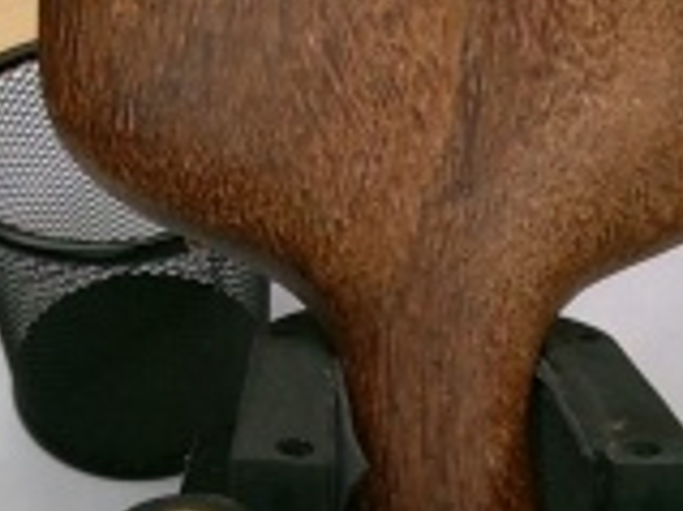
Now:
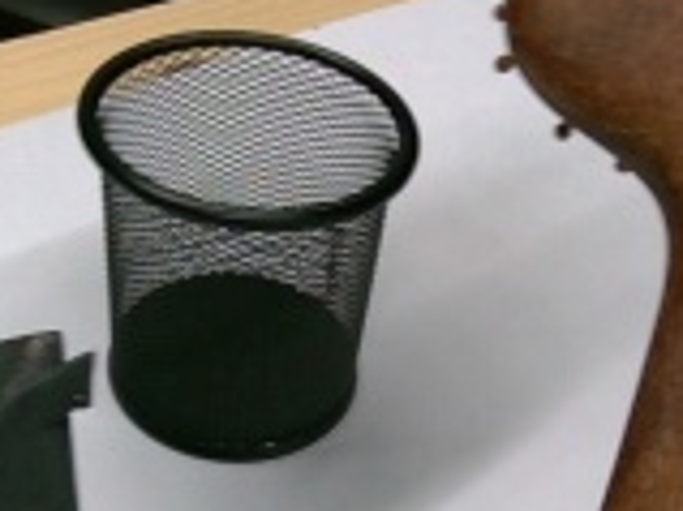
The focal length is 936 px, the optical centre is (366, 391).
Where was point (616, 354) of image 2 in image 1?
hidden
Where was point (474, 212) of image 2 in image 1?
hidden
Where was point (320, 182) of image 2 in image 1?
hidden
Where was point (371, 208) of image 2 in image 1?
hidden
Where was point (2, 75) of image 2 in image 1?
out of view
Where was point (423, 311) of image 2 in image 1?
hidden
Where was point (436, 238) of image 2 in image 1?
hidden
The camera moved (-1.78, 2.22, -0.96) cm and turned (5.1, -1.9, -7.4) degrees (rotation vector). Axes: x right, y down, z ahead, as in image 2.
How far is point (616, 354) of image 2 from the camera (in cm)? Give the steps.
Same point in image 1: hidden, so can't triangulate
Depth by eye ~ 35.2 cm
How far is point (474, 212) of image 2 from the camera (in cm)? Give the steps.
Same point in image 1: hidden, so can't triangulate
Depth by eye ~ 39.7 cm
